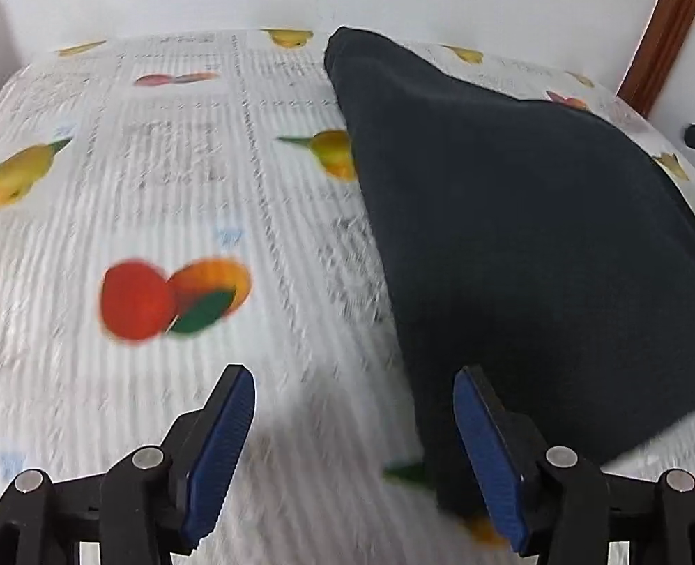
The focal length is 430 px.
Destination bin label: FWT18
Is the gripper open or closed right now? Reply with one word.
Open

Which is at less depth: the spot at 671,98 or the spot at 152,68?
the spot at 152,68

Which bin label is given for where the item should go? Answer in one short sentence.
The destination bin label is FWT18.

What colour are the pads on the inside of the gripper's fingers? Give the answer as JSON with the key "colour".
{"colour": "blue"}

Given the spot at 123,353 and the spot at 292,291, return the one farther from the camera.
the spot at 292,291

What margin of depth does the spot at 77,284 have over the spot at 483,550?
47 millimeters

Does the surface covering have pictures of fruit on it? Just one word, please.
Yes

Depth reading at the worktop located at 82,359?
174 millimeters

